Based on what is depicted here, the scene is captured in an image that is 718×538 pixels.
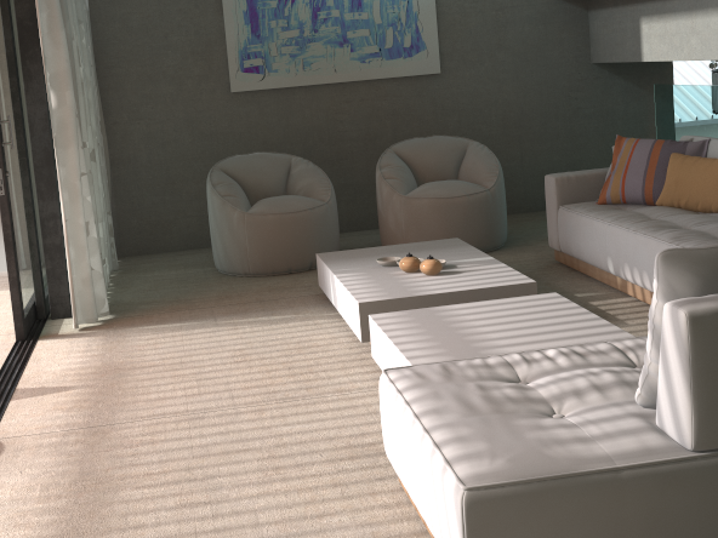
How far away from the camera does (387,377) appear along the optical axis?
3.50m

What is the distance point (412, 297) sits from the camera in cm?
526

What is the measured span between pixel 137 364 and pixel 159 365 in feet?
0.43

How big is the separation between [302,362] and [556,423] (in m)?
2.32

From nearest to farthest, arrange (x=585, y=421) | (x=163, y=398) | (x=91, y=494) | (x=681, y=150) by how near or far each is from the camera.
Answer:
(x=585, y=421)
(x=91, y=494)
(x=163, y=398)
(x=681, y=150)

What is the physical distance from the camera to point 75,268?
6.19 meters

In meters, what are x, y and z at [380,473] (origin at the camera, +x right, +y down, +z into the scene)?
(0.07, 0.70, 3.77)

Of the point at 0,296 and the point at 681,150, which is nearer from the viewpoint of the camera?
the point at 681,150

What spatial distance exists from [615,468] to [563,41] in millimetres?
6682

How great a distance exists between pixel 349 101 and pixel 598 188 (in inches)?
102

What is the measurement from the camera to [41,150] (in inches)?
249

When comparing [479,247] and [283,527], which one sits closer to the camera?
[283,527]

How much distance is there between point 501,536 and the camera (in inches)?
106

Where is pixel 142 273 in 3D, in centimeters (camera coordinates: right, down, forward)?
(-158, 3, 779)

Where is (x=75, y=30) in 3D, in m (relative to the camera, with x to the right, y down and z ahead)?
(-1.81, -1.52, 6.68)

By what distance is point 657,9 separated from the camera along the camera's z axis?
7.66 metres

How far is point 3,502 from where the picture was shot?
3.76m

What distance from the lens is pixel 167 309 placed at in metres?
6.54

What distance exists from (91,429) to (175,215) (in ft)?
14.0

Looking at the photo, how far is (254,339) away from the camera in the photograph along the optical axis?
223 inches

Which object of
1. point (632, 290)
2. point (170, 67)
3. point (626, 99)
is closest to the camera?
point (632, 290)

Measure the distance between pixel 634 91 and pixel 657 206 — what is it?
121 inches

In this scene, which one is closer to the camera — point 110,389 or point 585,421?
point 585,421
